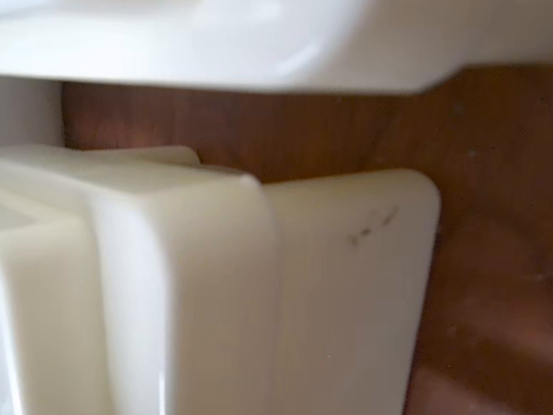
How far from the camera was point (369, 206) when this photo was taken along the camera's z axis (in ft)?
0.311

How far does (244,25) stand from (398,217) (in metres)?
0.061

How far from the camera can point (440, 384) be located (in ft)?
0.367

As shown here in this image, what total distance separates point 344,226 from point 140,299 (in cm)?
4.1

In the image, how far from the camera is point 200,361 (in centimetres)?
6.2

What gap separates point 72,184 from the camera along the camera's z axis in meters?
0.072

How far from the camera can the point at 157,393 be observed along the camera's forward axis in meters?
0.061

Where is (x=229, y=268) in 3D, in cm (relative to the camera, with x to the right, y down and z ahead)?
(-0.6, 0.7, 6.3)

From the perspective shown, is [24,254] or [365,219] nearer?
[24,254]

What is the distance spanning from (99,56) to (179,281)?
28 mm

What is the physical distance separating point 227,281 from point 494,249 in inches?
2.44

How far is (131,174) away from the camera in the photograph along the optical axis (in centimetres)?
7.5

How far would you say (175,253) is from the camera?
2.28 inches

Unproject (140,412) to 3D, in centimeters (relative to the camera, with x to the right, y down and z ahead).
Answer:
(-2.0, 2.8, 6.5)

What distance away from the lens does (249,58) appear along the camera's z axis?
0.048 m

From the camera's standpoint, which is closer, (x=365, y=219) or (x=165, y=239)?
(x=165, y=239)

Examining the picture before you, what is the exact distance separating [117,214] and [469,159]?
7.2cm

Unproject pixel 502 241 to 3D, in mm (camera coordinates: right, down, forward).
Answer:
(40, 7, 103)

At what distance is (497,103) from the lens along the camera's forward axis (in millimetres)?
103

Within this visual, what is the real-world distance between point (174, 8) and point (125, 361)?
0.044m
